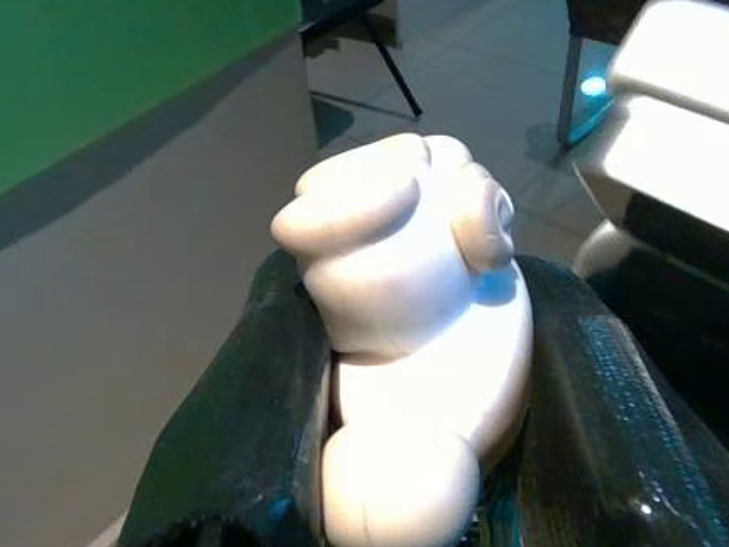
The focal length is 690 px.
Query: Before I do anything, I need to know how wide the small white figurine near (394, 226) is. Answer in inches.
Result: 0.9 inches.
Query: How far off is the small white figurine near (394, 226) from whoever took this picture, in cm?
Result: 7.4 centimeters.
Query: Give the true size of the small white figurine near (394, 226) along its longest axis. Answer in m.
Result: 0.047 meters.
